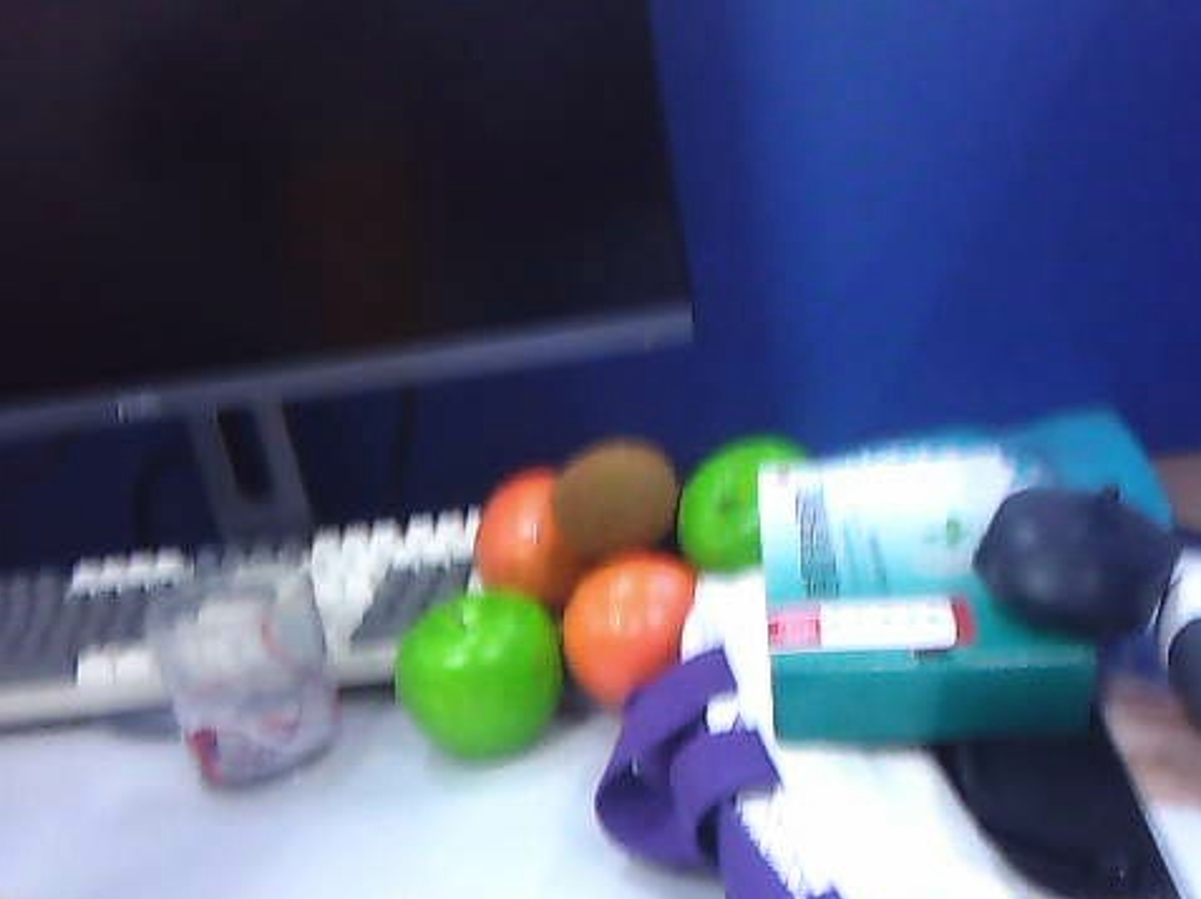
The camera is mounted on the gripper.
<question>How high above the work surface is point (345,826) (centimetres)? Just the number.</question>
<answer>0.0</answer>
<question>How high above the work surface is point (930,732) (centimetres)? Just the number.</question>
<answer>5.9</answer>
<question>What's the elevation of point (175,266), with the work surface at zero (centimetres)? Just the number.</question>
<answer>24.3</answer>
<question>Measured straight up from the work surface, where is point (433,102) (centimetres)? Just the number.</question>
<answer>29.7</answer>
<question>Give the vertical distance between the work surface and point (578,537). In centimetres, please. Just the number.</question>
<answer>8.6</answer>
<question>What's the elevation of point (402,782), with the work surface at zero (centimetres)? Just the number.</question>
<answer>0.0</answer>
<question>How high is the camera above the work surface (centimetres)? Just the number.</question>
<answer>28.1</answer>
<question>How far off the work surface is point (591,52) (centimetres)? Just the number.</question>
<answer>30.5</answer>
